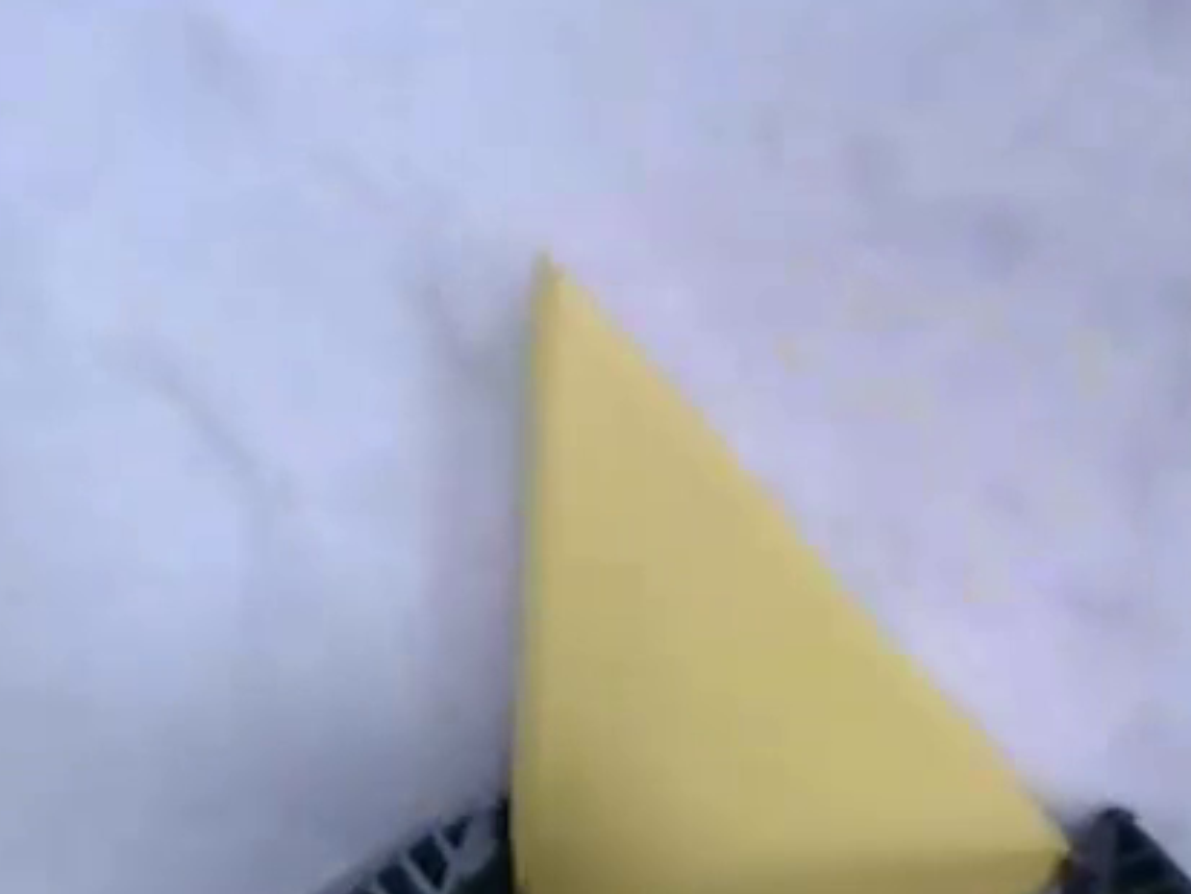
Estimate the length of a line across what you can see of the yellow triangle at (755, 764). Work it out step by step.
Real size ≈ 4.2 cm
Opposite edges: (517, 758), (1007, 771)
Size in pixels = √((1007 - 517)² + (771 - 758)²) = 490 px
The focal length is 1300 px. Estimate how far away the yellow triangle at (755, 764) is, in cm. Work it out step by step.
Distance from the camera = focal length · real size / size in pixels = 1300 · 4.2 / 490 = 11.1 cm
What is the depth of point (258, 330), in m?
0.096
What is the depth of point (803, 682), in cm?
10.9
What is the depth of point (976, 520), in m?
0.104
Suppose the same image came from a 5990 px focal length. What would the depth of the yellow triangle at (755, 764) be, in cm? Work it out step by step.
Distance from the camera = focal length · real size / size in pixels = 5990 · 4.2 / 490 = 51.3 cm
